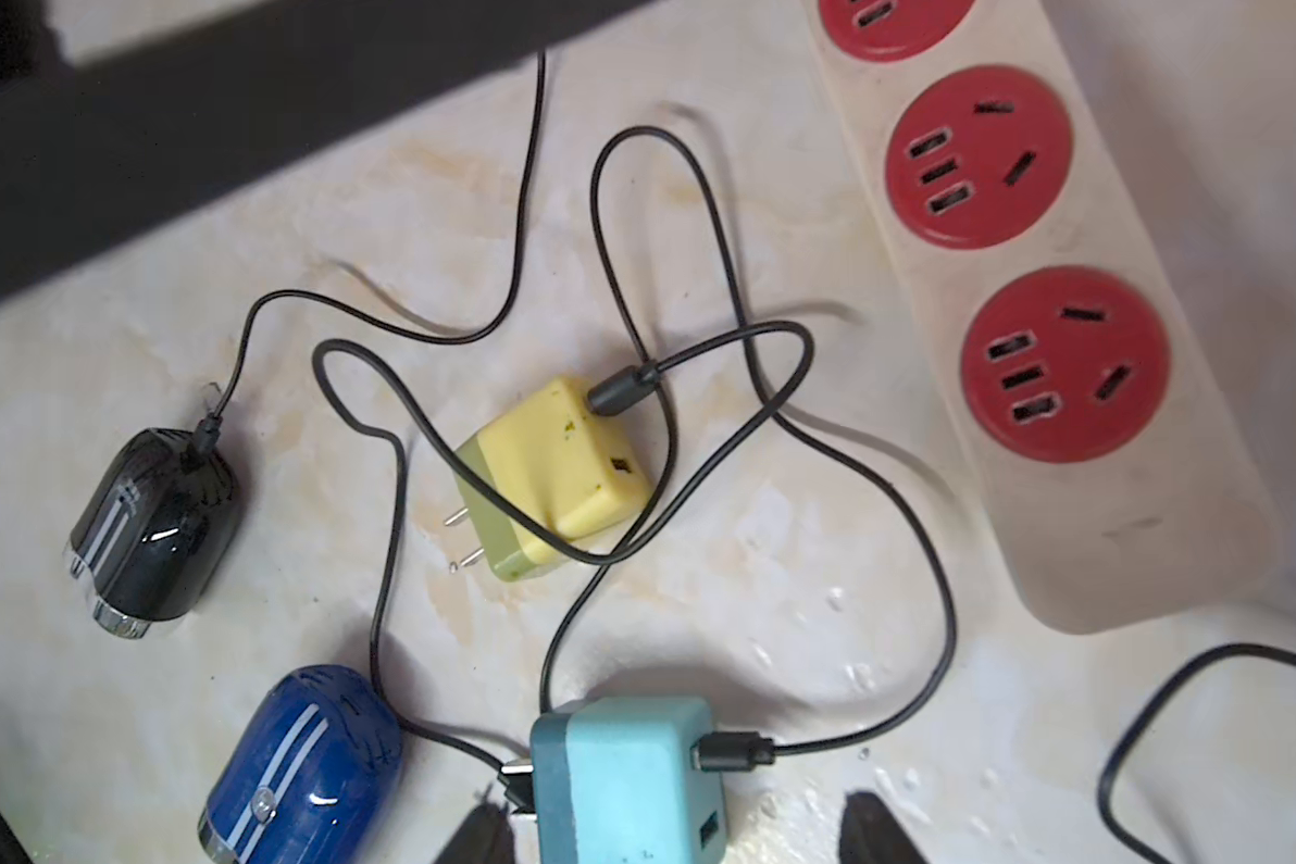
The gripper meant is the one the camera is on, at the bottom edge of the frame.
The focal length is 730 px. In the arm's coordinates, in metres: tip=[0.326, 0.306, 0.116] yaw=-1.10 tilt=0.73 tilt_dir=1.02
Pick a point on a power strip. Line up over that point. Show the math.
Power strip: at (1125, 495)
Going straight down, the gripper lands at: (850, 695)
Error right in the image ≈ 0.061 m
Error up in the image ≈ 0.045 m
Image right, in the arm's axes = (cos(yaw), sin(yaw)) = (cos(-1.10), sin(-1.10)) = (0.454, -0.891)
Image up, in the arm's axes = (-sin(yaw), cos(yaw)) = (0.891, 0.454)
Move = error right × image right + error up × image up = 0.061 × (0.454, -0.891) + 0.045 × (0.891, 0.454) = (0.068, -0.034) m
Goal = tip + move = (0.326, 0.306) + (0.068, -0.034) = (0.394, 0.272) m
Distance to move = √(0.068² + (-0.034)²) = 0.076 m
Lined up to begin with (within 0.02 m)? 0.076 ≥ 0.02, so no
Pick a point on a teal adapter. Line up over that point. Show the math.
Teal adapter: at (625, 789)
Going straight down, the gripper lands at: (850, 695)
Error right in the image ≈ -0.052 m
Error up in the image ≈ -0.022 m
Image right, in the arm's axes = (cos(yaw), sin(yaw)) = (cos(-1.10), sin(-1.10)) = (0.454, -0.891)
Image up, in the arm's axes = (-sin(yaw), cos(yaw)) = (0.891, 0.454)
Move = error right × image right + error up × image up = -0.052 × (0.454, -0.891) + (-0.022) × (0.891, 0.454) = (-0.043, 0.036) m
Goal = tip + move = (0.326, 0.306) + (-0.043, 0.036) = (0.283, 0.342) m
Distance to move = √((-0.043)² + 0.036²) = 0.056 m
Lined up to begin with (within 0.02 m)? 0.056 ≥ 0.02, so no
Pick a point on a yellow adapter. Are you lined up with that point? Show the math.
Yellow adapter: at (552, 454)
Going straight down, the gripper lands at: (850, 695)
Error right in the image ≈ -0.073 m
Error up in the image ≈ 0.059 m
Image right, in the arm's axes = (cos(yaw), sin(yaw)) = (cos(-1.10), sin(-1.10)) = (0.454, -0.891)
Image up, in the arm's axes = (-sin(yaw), cos(yaw)) = (0.891, 0.454)
Move = error right × image right + error up × image up = -0.073 × (0.454, -0.891) + 0.059 × (0.891, 0.454) = (0.019, 0.092) m
Goal = tip + move = (0.326, 0.306) + (0.019, 0.092) = (0.345, 0.398) m
Distance to move = √(0.019² + 0.092²) = 0.094 m
Lined up (within 0.02 m)? 0.094 ≥ 0.02, so no
